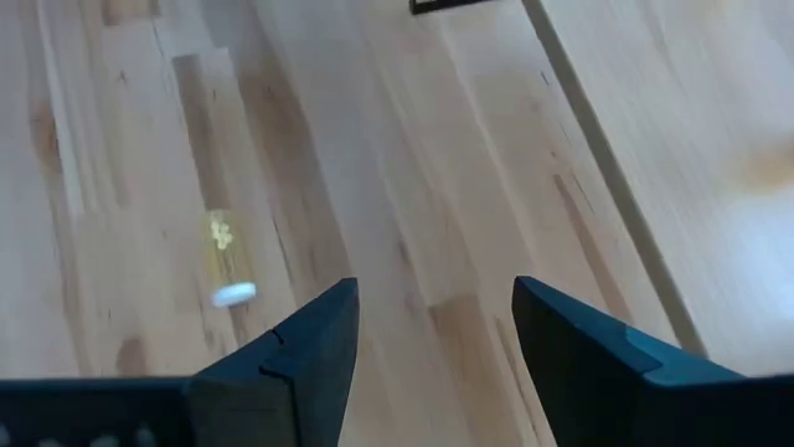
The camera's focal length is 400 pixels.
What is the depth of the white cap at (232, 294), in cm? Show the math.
Actual span ≈ 2.7 cm
Opposite edges: (214, 300), (255, 288)
Span in the image = √((255 - 214)² + (300 - 288)²) = 43 px
Depth = focal length · actual span / span in the image = 400 · 2.7 / 43 = 25.1 cm
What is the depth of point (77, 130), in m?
0.29
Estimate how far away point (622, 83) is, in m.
0.18
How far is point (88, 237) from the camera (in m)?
0.28
